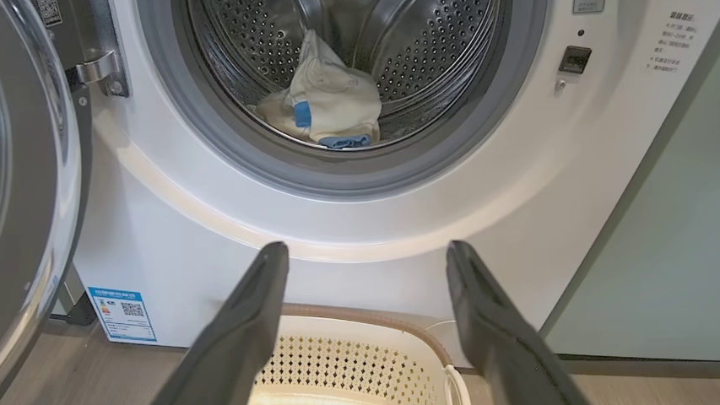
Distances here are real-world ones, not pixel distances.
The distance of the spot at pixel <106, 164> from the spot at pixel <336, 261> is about 26 cm.
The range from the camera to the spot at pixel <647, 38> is 31 cm.
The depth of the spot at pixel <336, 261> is 48 cm.
